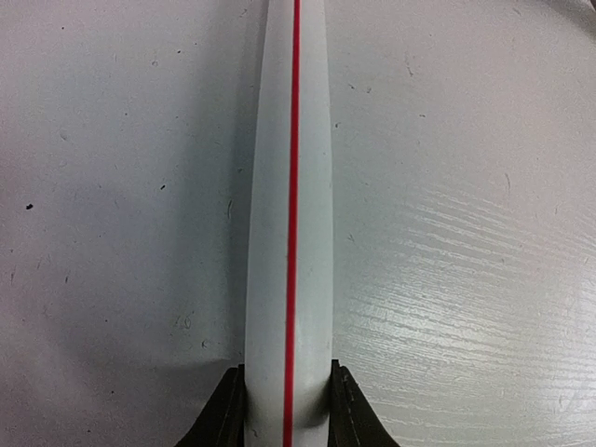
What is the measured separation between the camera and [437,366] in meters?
0.098

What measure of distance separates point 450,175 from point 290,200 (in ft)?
0.218

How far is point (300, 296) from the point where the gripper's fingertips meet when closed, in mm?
27

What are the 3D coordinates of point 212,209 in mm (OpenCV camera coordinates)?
(-28, -3, 111)

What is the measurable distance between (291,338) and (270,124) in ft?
0.252

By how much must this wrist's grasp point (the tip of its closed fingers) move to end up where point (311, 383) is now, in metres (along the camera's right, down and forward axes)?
(0.006, -0.002, -0.007)

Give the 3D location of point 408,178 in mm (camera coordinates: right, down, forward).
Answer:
(46, -15, 116)

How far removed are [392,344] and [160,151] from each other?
11.3 cm

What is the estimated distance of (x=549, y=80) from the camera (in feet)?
0.445

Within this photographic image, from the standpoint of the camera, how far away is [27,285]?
0.102 m

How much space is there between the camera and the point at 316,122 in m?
0.118

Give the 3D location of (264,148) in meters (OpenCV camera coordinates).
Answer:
(-0.010, -0.025, 0.115)

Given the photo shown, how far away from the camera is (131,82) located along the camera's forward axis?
0.127 meters

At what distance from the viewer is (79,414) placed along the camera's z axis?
0.089 m

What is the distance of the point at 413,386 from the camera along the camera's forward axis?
0.315ft

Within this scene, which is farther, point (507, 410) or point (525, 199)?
point (525, 199)

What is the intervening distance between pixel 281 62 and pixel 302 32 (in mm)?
23

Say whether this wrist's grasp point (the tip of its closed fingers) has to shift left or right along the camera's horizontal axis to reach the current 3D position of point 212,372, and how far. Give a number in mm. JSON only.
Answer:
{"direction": "left", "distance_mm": 27}

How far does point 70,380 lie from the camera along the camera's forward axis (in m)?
0.093

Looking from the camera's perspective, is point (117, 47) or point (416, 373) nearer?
point (416, 373)

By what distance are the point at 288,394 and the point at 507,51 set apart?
0.673 ft

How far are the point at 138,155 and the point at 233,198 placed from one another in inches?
1.78

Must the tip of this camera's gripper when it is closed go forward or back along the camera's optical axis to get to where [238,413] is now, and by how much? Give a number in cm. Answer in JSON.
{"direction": "back", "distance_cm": 2.2}

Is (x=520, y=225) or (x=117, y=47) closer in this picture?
(x=520, y=225)

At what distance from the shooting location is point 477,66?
13.4 centimetres
